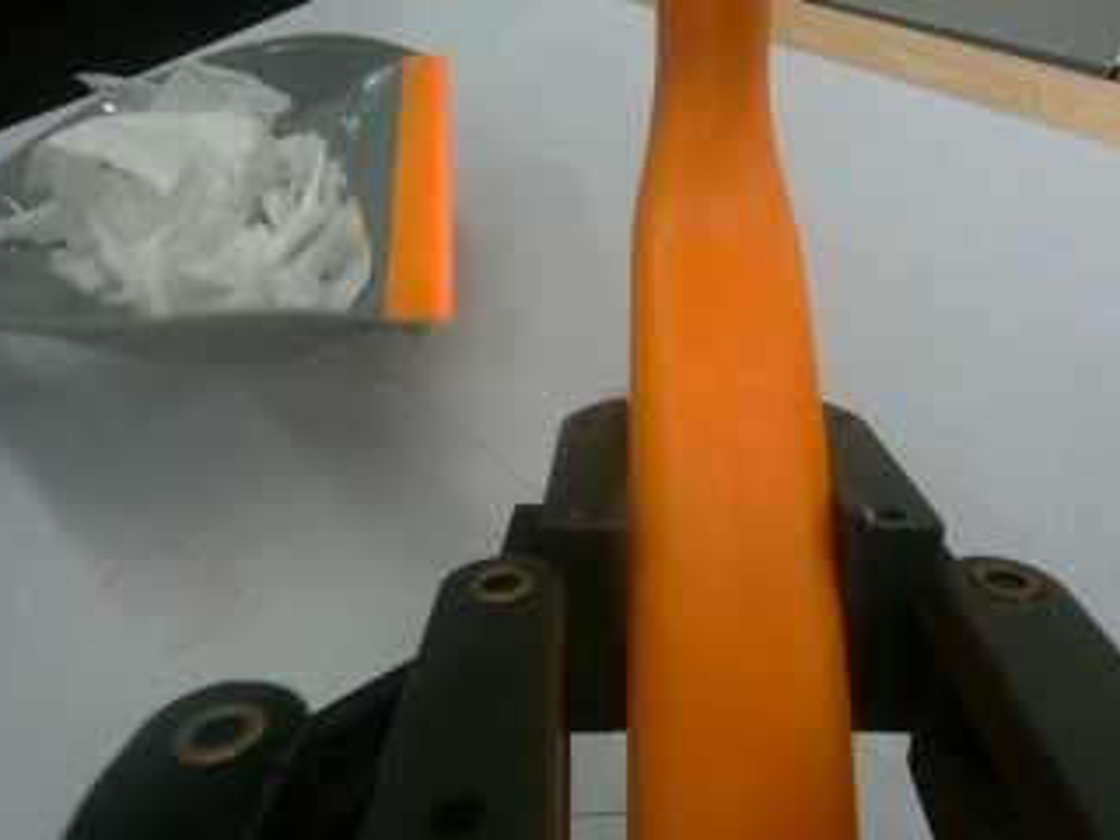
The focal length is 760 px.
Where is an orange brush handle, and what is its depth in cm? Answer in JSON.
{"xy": [740, 708], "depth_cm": 7.3}
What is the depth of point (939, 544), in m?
0.07
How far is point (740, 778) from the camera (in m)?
0.07
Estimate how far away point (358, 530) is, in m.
0.25
